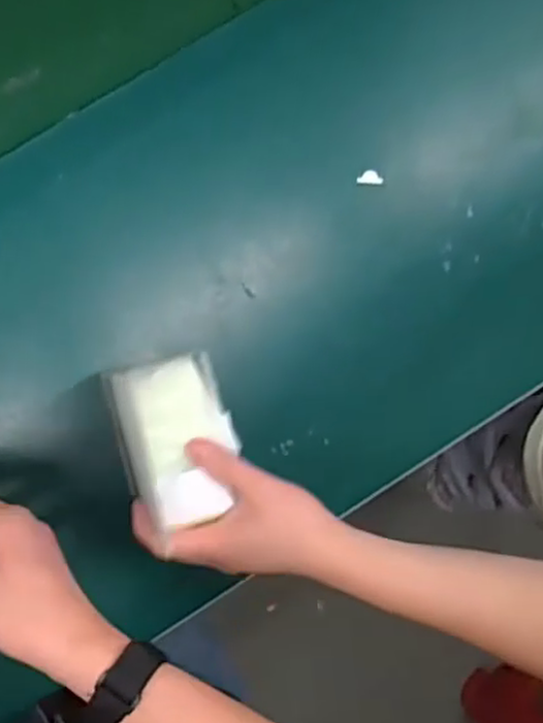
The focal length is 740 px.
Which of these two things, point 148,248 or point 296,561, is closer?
point 296,561

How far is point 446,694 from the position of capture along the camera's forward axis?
1537 mm

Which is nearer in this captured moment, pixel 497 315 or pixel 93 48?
pixel 93 48

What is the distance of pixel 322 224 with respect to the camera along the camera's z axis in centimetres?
71.6

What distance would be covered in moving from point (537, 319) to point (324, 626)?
0.999m

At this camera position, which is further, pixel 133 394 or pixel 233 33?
pixel 233 33

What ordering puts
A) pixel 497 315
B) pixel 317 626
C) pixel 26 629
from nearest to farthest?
pixel 26 629
pixel 497 315
pixel 317 626

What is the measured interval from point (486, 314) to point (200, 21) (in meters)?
0.380

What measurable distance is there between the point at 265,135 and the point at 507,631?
0.464 metres

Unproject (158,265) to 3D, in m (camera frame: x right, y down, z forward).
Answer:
(-0.104, -0.086, 0.683)

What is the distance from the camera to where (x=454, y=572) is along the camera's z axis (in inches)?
19.47

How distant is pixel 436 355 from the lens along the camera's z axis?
752 millimetres

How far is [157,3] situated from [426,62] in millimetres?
246

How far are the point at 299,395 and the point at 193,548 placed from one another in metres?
0.238

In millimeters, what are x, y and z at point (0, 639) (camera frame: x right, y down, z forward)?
(-159, 164, 405)

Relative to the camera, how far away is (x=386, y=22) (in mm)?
725

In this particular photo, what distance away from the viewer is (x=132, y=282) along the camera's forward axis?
685 millimetres

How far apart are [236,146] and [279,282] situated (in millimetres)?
126

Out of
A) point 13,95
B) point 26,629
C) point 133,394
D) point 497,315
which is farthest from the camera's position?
point 497,315

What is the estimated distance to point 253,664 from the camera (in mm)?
1532

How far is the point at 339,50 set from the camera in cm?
71.7

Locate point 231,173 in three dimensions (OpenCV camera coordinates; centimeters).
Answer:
(-3.9, -16.7, 69.7)

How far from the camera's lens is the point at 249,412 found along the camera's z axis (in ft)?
2.300
